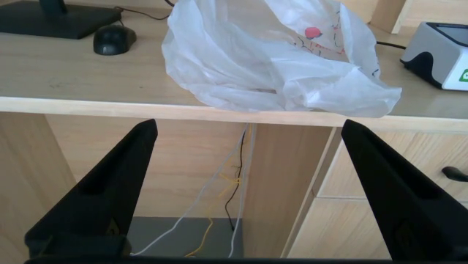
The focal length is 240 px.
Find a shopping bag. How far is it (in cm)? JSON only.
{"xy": [256, 50], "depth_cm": 19.0}
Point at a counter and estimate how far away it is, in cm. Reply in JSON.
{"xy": [73, 87], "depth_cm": 27.8}
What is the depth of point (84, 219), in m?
0.07
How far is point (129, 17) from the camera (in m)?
0.53
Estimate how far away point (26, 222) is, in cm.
75.9
